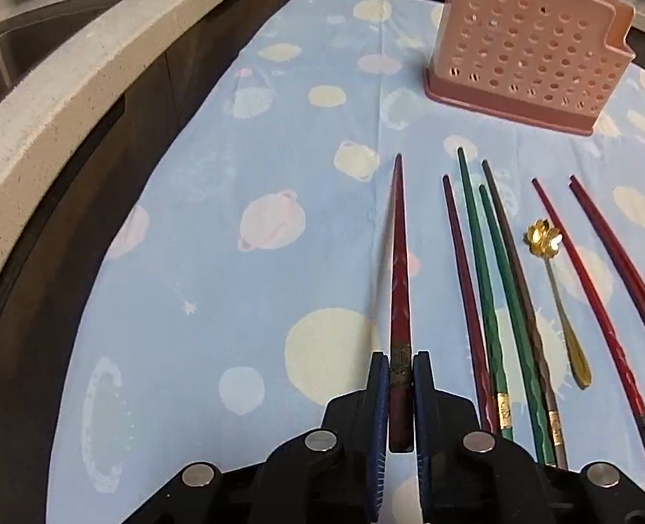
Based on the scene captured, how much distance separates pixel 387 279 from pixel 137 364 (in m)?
0.152

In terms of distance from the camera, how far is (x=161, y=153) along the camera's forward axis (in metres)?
0.445

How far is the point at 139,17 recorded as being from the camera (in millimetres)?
340

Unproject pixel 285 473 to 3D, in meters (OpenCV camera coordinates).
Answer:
(-0.008, 0.037, 0.064)

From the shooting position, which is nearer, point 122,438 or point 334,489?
point 334,489

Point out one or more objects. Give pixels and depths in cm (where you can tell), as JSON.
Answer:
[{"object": "bright red chopstick", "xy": [606, 327], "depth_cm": 20.7}, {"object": "dark red chopstick", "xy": [399, 284]}, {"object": "brown chopstick", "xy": [520, 292], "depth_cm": 22.3}, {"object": "flower-shaped bowl", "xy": [555, 292], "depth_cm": 22.7}, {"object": "pink perforated utensil holder", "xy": [529, 44], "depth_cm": 26.9}]

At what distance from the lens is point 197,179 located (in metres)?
0.277

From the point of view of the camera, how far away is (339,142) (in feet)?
0.980

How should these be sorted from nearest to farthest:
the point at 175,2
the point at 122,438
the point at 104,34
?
1. the point at 122,438
2. the point at 104,34
3. the point at 175,2

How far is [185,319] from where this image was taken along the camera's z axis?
21.7cm

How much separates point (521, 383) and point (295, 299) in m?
0.135

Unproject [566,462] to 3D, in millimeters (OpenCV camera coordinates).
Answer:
(123, 108, 164)

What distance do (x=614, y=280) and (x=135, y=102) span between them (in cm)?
45.6

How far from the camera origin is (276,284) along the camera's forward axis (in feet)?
0.752

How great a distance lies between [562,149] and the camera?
12.34 inches

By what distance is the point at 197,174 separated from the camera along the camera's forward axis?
28.0 centimetres

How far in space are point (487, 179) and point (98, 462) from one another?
318mm

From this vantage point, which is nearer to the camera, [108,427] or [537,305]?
[108,427]
